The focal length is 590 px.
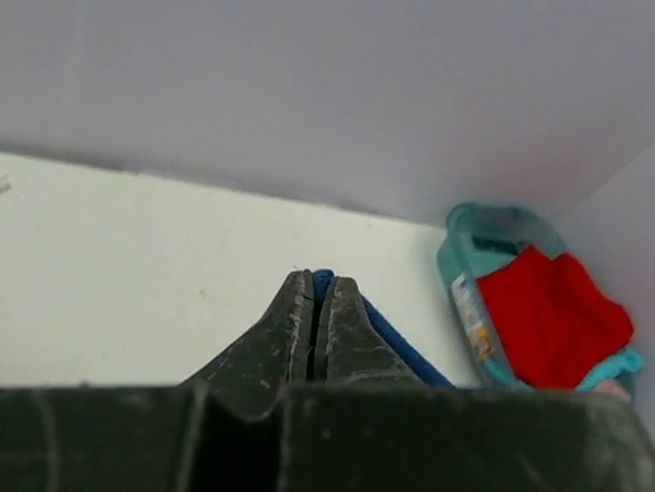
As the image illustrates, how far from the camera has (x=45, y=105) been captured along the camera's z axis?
2.212 ft

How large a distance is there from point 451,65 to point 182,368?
480 millimetres

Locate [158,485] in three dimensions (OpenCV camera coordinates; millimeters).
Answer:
(-10, 14, 36)

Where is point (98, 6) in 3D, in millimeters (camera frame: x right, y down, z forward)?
(-228, -238, 580)

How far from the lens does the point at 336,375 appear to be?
8.4 centimetres

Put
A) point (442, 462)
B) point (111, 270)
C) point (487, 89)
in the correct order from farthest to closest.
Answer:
point (487, 89) > point (111, 270) > point (442, 462)

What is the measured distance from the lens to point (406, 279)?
89.3 cm

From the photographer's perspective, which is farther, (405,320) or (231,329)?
(405,320)

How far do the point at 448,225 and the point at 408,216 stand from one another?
101mm

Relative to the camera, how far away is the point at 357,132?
0.790 metres

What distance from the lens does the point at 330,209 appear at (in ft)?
2.970

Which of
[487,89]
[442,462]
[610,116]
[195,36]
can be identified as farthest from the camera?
[610,116]

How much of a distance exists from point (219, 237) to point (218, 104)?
17.8 cm

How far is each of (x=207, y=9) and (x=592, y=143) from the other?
60.5 centimetres

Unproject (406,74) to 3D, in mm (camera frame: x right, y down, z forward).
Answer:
(98, -211, 714)

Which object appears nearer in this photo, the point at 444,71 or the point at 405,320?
the point at 444,71

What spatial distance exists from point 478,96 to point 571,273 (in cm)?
34.9

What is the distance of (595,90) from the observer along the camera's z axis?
30.89 inches

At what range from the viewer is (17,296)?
2.071 feet

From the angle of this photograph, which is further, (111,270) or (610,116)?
(610,116)

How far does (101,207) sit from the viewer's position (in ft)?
2.407

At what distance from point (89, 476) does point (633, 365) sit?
942 millimetres

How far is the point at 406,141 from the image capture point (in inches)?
32.28
